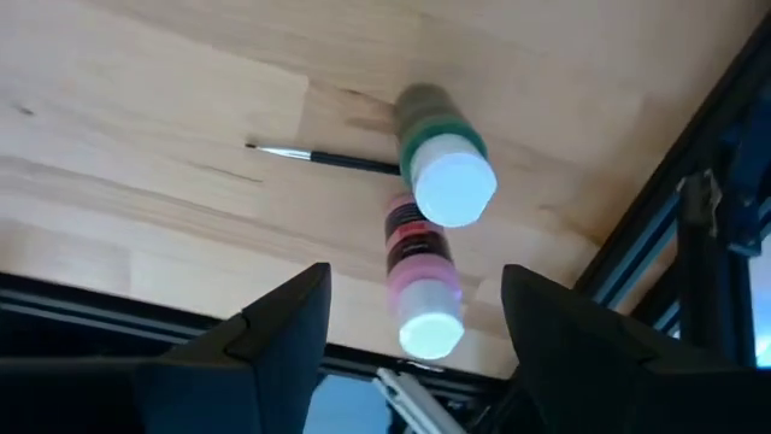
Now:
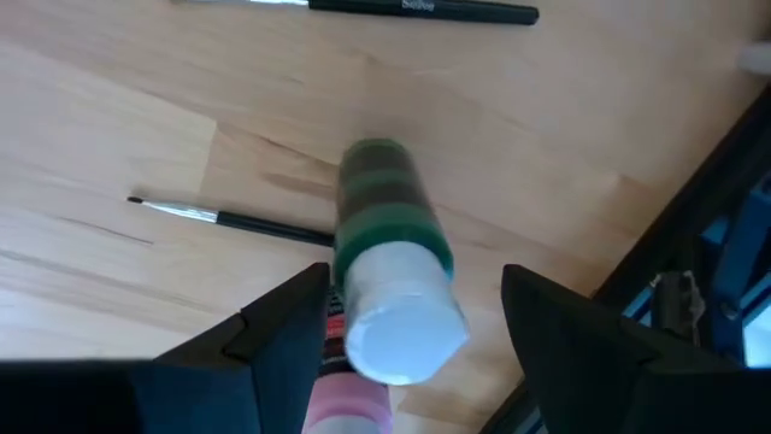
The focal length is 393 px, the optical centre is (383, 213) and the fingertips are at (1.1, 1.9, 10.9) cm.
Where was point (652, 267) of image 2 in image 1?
[677, 175]
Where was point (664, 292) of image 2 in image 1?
[688, 192]
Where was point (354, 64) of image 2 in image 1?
[411, 22]
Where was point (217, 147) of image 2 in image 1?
[309, 100]
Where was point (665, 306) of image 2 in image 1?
[689, 204]
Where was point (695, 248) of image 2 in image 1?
[714, 151]
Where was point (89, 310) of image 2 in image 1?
[216, 241]
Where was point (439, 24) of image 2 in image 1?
out of view
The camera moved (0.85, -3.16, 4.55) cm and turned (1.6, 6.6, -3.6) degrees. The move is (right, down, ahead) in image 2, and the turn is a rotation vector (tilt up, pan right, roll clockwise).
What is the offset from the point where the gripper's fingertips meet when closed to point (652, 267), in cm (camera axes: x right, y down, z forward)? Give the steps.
Same point in image 1: (677, 175)
Lens distortion: small
Corrected for the turn = (677, 175) rotated by (-1.6, -6.6, 3.6) degrees = (613, 204)
Shift in y = 204 − 267 = -63 px
Pixels from centre = 204 − 213 = -9 px
Depth = (focal length × move down − pixels from centre × move ahead) / shift = (393 × (-3.16) − (-9) × 4.55) / (-63) = (-1241.88 − (-40.95)) / (-63) = -1200.93 / (-63) = 19.1 cm
Right of the camera = (x − centre x) × depth / focal length = (652 − 383) × 19.1 / 393 = 13.1 cm
Down from the camera = (y − centre y) × depth / focal length = (267 − 213) × 19.1 / 393 = 2.6 cm
Offset = (right, down, depth) − fingertips = (13.1, 2.6, 19.1) − (1.1, 1.9, 10.9) = (12.0, 0.7, 8.2) cm
Would closing now pinch that exact spot? no
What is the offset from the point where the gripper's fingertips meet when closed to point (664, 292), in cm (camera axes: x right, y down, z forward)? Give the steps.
Same point in image 1: (688, 192)
Lens distortion: small
Corrected for the turn = (688, 192) rotated by (-1.6, -6.6, 3.6) degrees = (621, 221)
Shift in y = 221 − 292 = -71 px
Pixels from centre = 221 − 213 = 8 px
Depth = (focal length × move down − pixels from centre × move ahead) / shift = (393 × (-3.16) − 8 × 4.55) / (-71) = (-1241.88 − 36.4) / (-71) = -1278.28 / (-71) = 18.0 cm
Right of the camera ≈ 13.0 cm
Down from the camera ≈ 3.7 cm
Offset = (right, down, depth) − fingertips = (13.0, 3.7, 18.0) − (1.1, 1.9, 10.9) = (11.9, 1.8, 7.1) cm
Would closing now pinch that exact spot? no
